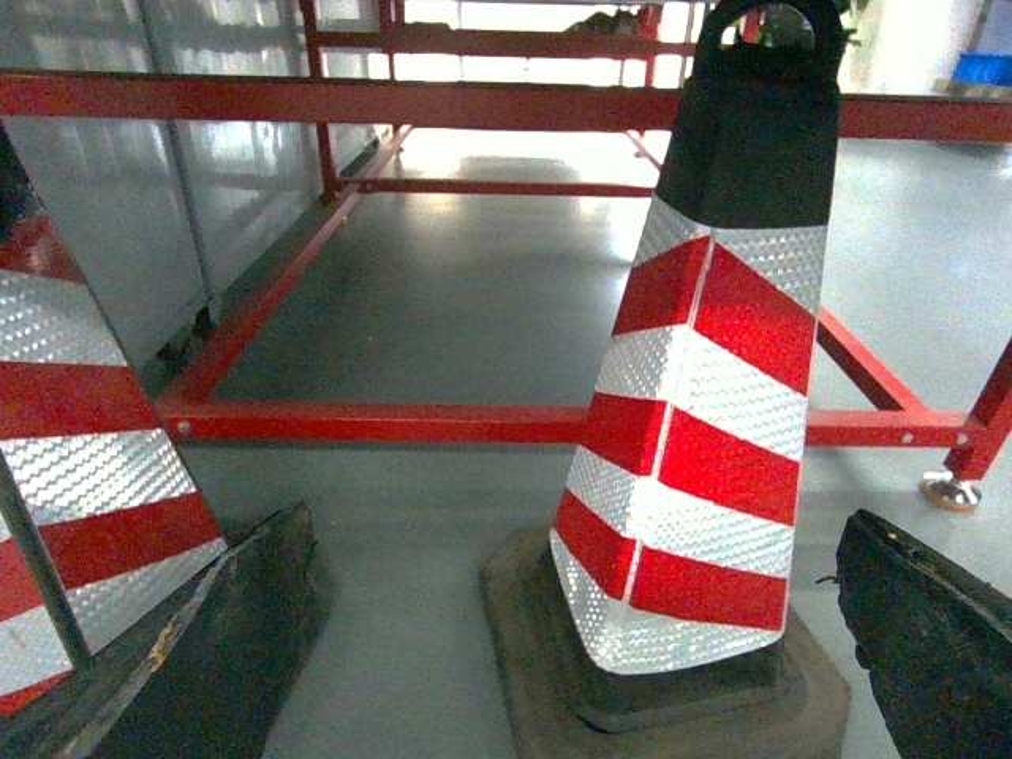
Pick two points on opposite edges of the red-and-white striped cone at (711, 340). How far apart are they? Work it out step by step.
True size: about 16.3 cm
Edge pixels: (613, 330), (811, 351)
Apparent size = sqrt((811 - 613)^2 + (351 - 330)^2) = 199 px
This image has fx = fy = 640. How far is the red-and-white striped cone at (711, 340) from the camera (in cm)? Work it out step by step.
Distance = focal length * true size / apparent size = 640 * 16.3 / 199 = 52.4 cm
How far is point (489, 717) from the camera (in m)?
0.665
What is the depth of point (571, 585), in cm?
67.2
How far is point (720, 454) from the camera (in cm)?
51.8
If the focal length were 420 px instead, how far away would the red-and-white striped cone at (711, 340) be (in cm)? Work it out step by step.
Distance = focal length * true size / apparent size = 420 * 16.3 / 199 = 34.4 cm
